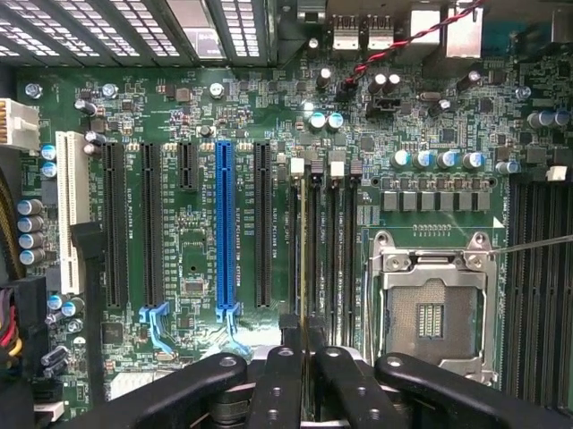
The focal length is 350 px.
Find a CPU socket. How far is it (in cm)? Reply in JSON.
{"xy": [431, 313], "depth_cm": 20.2}
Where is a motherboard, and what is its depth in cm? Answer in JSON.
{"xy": [197, 259], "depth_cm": 20.0}
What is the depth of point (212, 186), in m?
0.198
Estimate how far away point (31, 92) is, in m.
0.191
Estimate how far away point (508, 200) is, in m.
0.201
